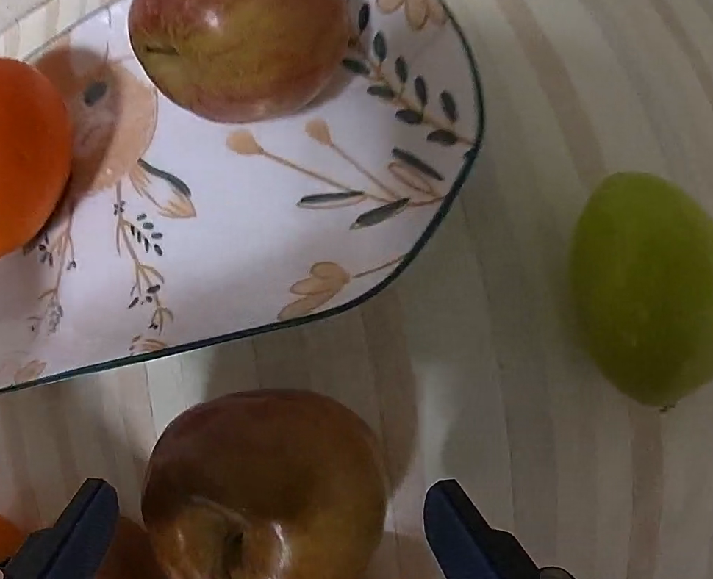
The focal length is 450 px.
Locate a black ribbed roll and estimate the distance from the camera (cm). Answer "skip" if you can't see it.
skip
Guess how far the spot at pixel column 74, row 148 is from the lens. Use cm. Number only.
17
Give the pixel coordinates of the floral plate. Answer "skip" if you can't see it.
column 273, row 217
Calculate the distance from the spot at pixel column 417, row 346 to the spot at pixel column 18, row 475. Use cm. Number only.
19
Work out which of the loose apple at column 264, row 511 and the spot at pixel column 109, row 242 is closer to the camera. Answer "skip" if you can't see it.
loose apple at column 264, row 511
